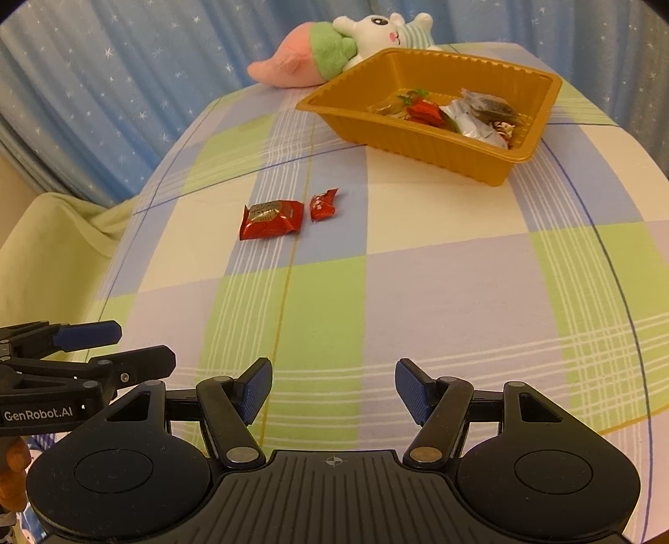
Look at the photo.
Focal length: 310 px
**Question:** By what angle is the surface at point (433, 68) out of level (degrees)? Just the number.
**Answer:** 77

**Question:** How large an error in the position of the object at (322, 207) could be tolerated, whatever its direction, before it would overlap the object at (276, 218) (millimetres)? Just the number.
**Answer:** 10

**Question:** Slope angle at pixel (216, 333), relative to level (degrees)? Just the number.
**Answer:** 0

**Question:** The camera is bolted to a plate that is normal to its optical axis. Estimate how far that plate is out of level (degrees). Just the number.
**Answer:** 38

